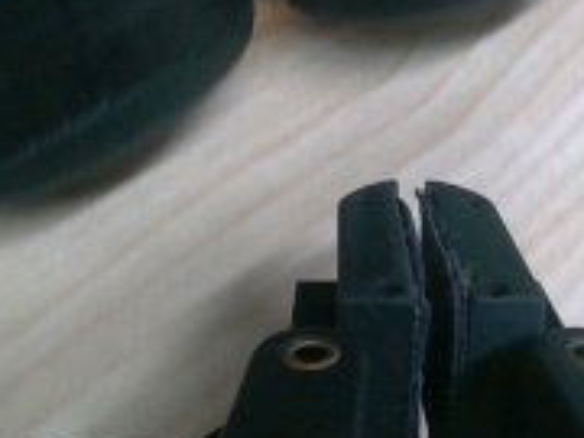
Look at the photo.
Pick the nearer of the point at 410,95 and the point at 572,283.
the point at 572,283

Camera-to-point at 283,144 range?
5.7 in

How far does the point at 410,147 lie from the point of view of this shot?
5.7 in

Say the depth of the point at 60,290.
5.2 in

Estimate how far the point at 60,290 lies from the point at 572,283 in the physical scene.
3.8 in

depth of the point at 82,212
5.5 in

